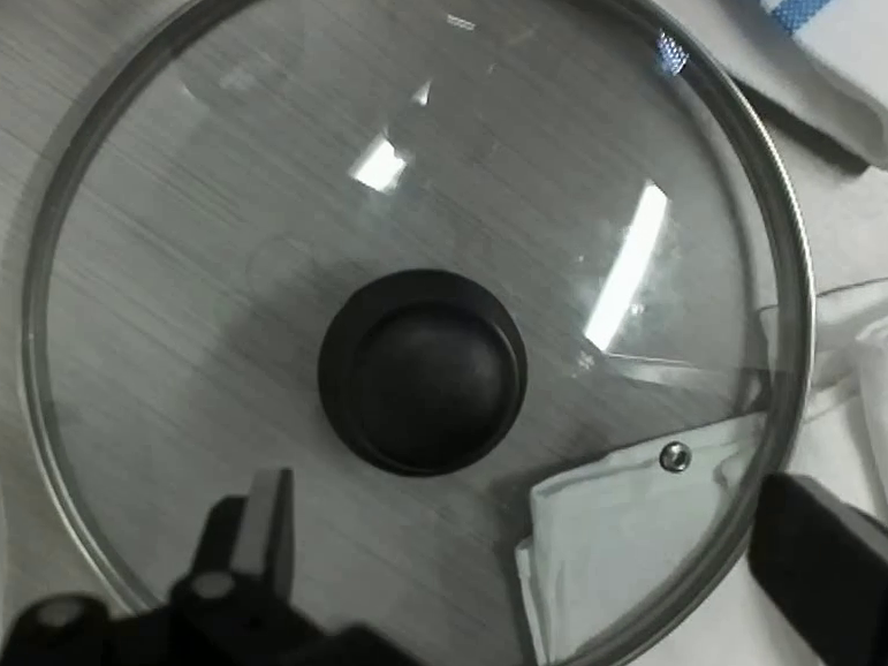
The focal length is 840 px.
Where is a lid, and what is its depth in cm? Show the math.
Location: (419, 242)
Endpoints: (25, 324), (809, 340)
Apparent size = sqrt((809 - 25)^2 + (340 - 324)^2) = 784 px
Actual size: about 24.9 cm
Distance = focal length * actual size / apparent size = 840 * 24.9 / 784 = 26.7 cm
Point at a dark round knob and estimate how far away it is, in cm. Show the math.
Location: (424, 346)
Endpoints: (319, 372), (525, 372)
Apparent size = 525 - 319 = 206 px
Actual size: about 5.5 cm
Distance = focal length * actual size / apparent size = 840 * 5.5 / 206 = 22.4 cm
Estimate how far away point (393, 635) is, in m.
0.293
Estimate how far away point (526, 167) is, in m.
0.263
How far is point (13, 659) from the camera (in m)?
0.099
